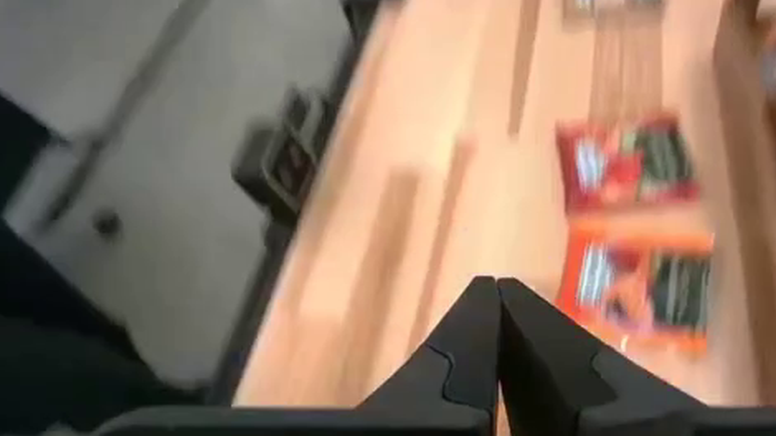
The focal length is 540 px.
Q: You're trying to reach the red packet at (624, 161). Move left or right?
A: right
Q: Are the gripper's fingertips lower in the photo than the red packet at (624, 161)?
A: yes
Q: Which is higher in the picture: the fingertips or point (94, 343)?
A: the fingertips
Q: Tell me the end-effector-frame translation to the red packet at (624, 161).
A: 99 mm right, 35 mm down and 221 mm forward
